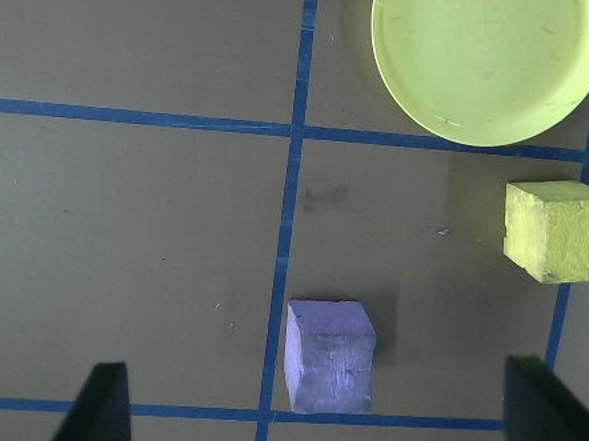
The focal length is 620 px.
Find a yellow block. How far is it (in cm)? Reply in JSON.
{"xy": [561, 232], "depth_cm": 43.6}
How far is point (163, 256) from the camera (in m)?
0.48
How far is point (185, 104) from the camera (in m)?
0.46
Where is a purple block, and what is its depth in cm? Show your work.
Position in the image: (332, 357)
Edge pixels: (330, 301), (330, 412)
Size in the image = 412 − 301 = 111 px
Physical size ≈ 8.0 cm
Depth = focal length × physical size ÷ size in the image = 620 × 8.0 ÷ 111 = 44.7 cm
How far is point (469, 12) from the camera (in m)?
0.46
